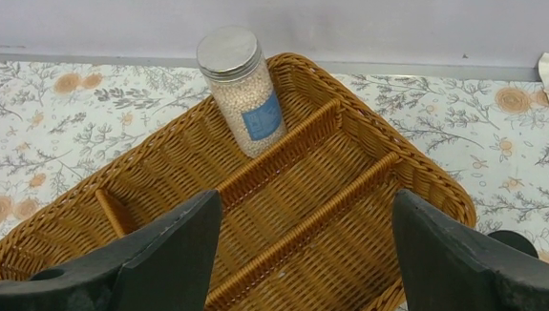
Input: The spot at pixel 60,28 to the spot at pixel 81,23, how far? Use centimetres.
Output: about 4.3 cm
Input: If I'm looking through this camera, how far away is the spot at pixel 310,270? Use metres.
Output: about 0.408 m
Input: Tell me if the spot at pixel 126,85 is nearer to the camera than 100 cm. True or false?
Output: true
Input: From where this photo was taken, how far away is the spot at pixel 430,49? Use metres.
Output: about 0.517 m
